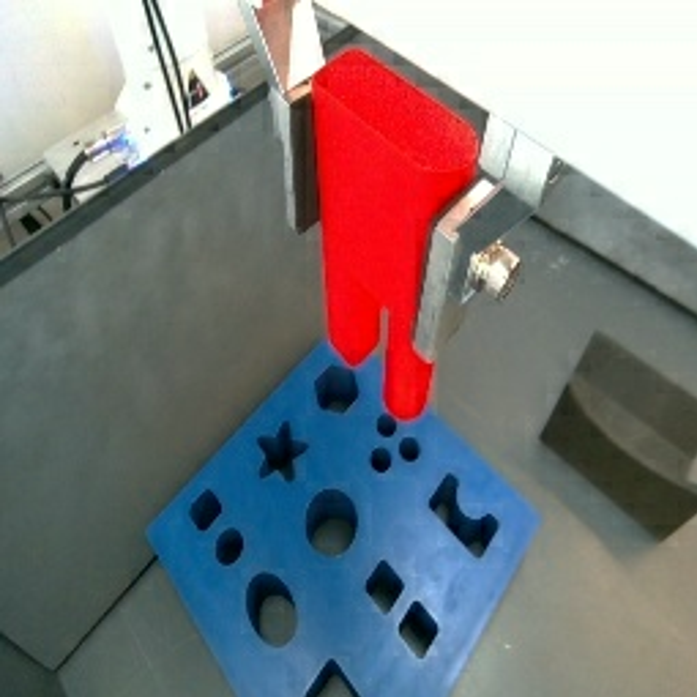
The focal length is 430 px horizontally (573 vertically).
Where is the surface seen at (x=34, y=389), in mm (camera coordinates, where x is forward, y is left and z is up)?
(329, 247, -24)

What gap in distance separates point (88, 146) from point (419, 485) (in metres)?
0.557

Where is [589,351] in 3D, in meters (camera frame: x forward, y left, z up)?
(0.452, -0.253, -0.002)

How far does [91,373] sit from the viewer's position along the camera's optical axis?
0.351 meters

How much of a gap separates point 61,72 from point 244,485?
69.3 cm

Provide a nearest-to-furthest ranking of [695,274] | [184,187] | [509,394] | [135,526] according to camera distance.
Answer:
[135,526] < [184,187] < [509,394] < [695,274]

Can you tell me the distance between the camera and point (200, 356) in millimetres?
400

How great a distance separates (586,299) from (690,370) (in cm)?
11.7

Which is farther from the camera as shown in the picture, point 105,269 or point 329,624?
point 105,269

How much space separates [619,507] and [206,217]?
0.436 metres

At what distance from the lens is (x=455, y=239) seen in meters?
0.100

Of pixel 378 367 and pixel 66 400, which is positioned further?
pixel 378 367

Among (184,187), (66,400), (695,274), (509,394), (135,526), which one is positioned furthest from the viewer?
(695,274)

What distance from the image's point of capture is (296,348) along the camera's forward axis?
0.453 meters

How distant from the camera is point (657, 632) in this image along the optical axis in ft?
1.143

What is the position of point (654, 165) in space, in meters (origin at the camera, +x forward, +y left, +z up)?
(0.064, -0.045, 0.020)

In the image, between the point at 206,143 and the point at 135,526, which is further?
the point at 206,143

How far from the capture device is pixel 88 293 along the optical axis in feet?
1.148

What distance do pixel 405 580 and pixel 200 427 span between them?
0.694 ft

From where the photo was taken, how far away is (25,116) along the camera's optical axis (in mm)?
696

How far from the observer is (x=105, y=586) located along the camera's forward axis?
0.355 m

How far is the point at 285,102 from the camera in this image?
0.422 feet

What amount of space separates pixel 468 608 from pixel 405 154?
282 mm
